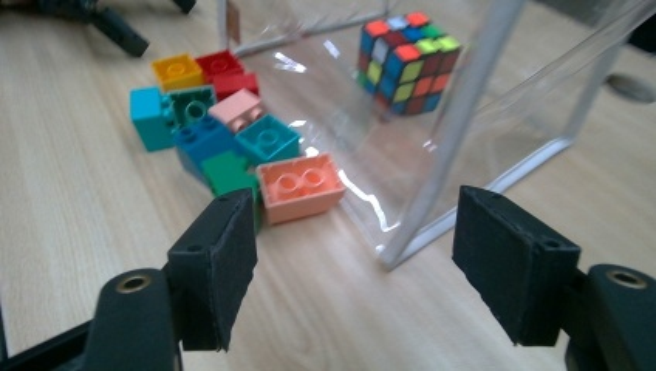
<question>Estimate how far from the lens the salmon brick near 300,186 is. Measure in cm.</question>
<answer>20.8</answer>
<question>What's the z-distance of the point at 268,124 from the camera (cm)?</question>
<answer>24.0</answer>
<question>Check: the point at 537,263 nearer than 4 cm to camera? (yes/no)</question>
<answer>No</answer>
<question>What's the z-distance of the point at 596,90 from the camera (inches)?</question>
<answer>9.5</answer>
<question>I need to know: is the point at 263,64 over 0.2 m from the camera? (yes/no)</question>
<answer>Yes</answer>
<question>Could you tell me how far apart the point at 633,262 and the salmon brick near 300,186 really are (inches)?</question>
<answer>8.5</answer>
